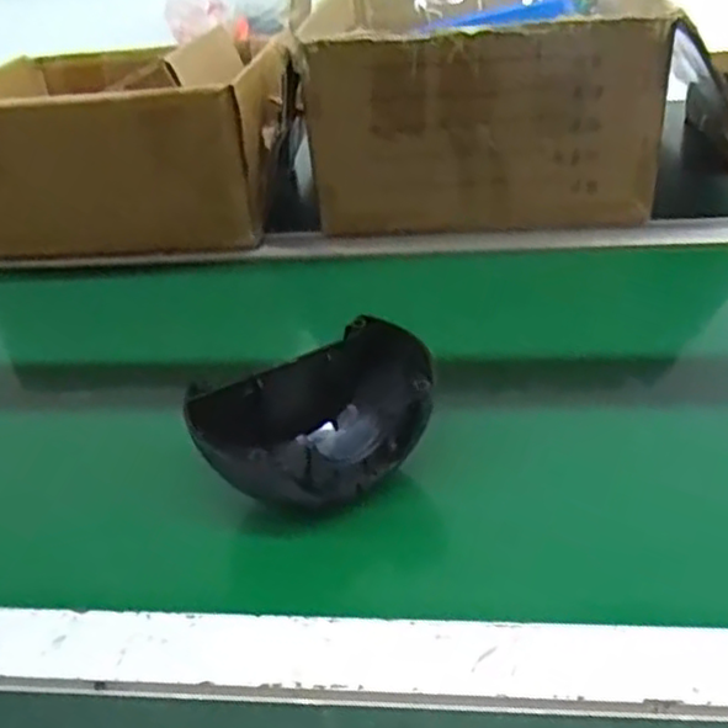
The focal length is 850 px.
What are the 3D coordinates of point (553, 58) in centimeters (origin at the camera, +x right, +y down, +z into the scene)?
(15.1, -24.2, 67.0)

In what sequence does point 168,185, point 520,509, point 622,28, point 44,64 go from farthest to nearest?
point 44,64 → point 168,185 → point 622,28 → point 520,509

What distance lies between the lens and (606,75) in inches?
26.49

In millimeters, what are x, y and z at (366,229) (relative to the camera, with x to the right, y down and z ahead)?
(2, -124, 782)

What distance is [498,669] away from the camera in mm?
366

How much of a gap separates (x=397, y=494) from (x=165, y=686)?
0.586ft

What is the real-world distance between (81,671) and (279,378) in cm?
17.6

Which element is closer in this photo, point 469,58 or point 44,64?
point 469,58

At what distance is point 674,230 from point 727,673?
0.463m

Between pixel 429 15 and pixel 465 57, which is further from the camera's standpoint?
pixel 429 15

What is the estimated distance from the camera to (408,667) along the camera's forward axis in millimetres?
371

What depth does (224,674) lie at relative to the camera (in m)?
0.382

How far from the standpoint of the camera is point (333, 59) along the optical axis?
689 millimetres

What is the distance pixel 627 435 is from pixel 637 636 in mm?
201

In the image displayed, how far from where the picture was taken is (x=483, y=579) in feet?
1.785

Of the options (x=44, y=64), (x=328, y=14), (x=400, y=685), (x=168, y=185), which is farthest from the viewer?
(x=328, y=14)

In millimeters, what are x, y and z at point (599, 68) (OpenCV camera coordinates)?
(187, -235, 671)

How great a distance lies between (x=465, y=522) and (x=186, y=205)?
1.348ft

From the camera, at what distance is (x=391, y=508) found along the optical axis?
50.8 cm

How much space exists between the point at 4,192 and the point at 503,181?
17.73 inches

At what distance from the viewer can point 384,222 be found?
0.778m

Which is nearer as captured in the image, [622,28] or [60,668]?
[60,668]

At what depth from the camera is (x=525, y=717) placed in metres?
0.347
